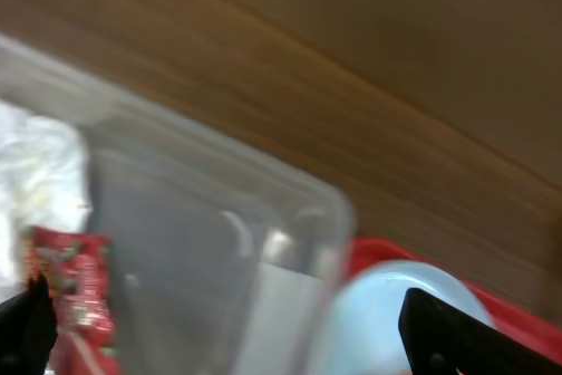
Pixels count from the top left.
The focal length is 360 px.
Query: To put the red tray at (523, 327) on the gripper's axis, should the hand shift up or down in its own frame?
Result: down
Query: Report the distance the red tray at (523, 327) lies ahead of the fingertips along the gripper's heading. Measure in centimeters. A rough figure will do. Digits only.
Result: 18
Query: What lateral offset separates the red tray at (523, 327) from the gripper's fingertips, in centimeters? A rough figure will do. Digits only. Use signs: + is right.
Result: 29
